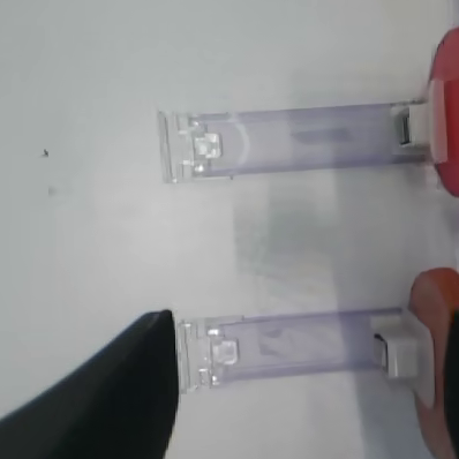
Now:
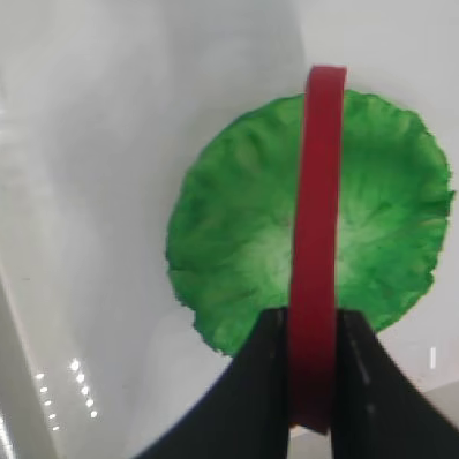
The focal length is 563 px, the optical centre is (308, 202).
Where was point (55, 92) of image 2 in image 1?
out of view
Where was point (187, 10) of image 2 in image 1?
out of view
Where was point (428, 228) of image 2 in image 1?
out of view
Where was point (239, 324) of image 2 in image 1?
out of view
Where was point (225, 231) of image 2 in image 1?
out of view
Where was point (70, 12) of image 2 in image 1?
out of view
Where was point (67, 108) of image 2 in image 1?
out of view
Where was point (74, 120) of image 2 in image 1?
out of view
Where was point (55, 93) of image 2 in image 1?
out of view
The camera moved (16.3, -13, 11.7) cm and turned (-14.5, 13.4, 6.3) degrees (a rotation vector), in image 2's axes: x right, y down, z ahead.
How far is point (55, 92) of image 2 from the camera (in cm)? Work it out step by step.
In image 1: out of view, so can't triangulate
Depth by eye ~ 20.4 cm
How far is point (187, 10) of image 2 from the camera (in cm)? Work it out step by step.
In image 1: out of view, so can't triangulate
Depth by eye ~ 20.8 cm
